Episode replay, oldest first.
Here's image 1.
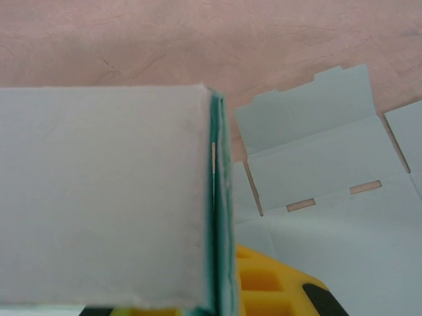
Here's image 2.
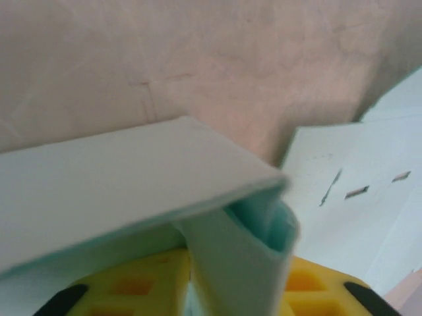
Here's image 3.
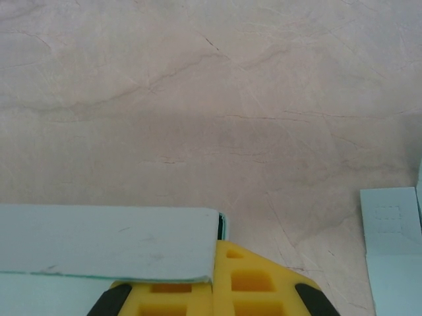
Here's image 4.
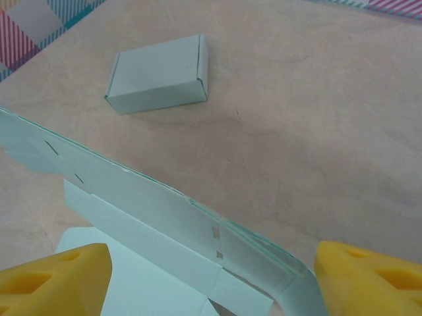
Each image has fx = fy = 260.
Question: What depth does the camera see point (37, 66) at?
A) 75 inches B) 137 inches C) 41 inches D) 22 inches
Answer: D) 22 inches

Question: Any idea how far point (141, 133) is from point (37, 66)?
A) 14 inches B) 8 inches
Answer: A) 14 inches

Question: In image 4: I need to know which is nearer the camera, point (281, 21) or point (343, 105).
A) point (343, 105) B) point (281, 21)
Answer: A) point (343, 105)

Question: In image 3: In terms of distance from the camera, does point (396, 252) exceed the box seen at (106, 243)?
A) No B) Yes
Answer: B) Yes

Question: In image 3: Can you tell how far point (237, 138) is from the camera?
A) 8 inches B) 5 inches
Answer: A) 8 inches

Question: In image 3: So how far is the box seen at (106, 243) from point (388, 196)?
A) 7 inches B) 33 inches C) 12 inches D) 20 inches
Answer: A) 7 inches

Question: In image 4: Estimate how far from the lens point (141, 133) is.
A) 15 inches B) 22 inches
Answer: A) 15 inches

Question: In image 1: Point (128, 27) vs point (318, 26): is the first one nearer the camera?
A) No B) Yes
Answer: A) No

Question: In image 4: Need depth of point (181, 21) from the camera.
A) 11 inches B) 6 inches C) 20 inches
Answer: C) 20 inches

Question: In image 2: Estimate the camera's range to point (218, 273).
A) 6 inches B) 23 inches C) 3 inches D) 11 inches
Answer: C) 3 inches

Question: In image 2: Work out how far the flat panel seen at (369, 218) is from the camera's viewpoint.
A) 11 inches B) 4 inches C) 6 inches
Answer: C) 6 inches

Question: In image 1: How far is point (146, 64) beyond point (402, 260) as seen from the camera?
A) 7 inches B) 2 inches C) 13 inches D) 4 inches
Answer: D) 4 inches

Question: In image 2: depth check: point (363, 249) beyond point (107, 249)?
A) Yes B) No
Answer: A) Yes

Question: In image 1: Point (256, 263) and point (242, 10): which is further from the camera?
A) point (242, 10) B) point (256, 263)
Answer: A) point (242, 10)

